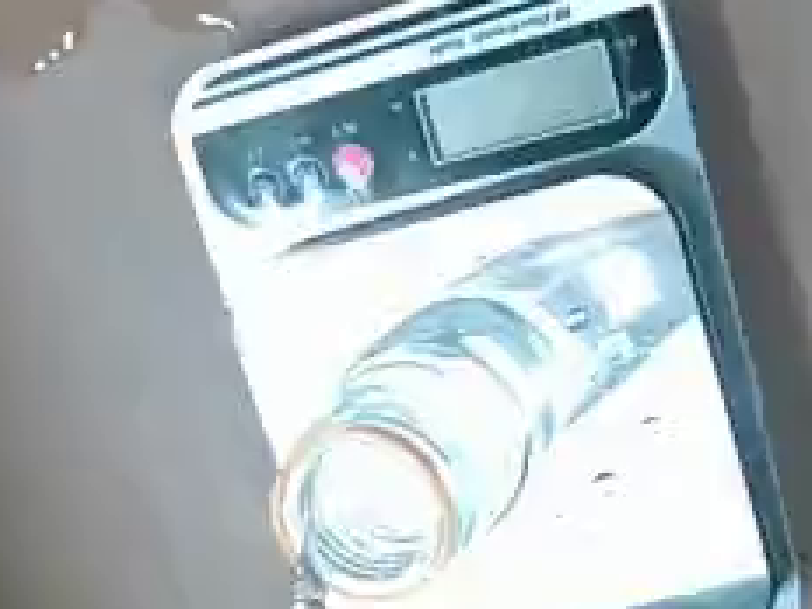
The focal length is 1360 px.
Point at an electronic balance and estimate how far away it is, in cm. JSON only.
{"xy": [456, 208], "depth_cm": 37.6}
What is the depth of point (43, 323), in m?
0.462
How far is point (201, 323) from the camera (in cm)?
44.3
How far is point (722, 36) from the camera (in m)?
0.364
